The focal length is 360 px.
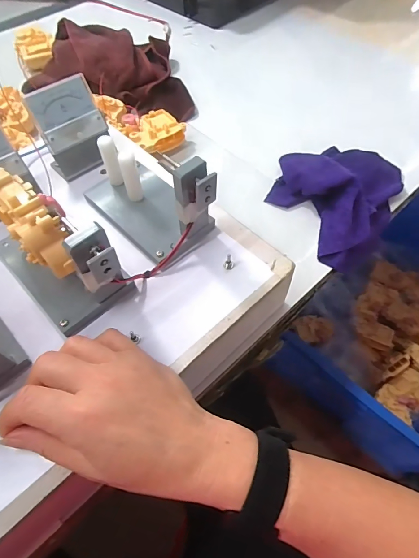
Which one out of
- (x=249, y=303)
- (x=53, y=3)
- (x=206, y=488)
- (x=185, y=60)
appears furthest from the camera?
(x=53, y=3)

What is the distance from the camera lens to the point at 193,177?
0.269 m

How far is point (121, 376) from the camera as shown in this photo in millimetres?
229

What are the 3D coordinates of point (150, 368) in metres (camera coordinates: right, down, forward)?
(-0.041, 0.061, 0.245)

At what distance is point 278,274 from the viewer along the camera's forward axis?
12.32 inches

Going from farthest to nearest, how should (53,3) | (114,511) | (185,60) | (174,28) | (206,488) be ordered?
1. (53,3)
2. (174,28)
3. (185,60)
4. (114,511)
5. (206,488)

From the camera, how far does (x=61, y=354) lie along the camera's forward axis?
235 millimetres

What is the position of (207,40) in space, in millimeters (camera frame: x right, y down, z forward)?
(-5, -446, 658)

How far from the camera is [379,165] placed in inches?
18.02

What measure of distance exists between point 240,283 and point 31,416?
0.181 metres

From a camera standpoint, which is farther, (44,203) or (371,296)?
(371,296)

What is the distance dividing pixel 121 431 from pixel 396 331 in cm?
81.3

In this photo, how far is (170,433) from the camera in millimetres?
215

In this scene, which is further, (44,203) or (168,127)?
(168,127)

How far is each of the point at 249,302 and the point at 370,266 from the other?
780mm

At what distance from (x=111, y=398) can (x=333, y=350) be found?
70.2cm

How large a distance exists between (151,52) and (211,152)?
213 millimetres

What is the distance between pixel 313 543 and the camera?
0.712ft

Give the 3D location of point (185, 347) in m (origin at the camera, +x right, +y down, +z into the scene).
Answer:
(-0.019, 0.053, 0.278)

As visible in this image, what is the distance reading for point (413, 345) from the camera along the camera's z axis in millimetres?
807

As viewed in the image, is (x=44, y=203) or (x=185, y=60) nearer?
(x=44, y=203)

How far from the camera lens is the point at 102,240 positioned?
242mm

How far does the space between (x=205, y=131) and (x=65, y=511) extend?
480 mm
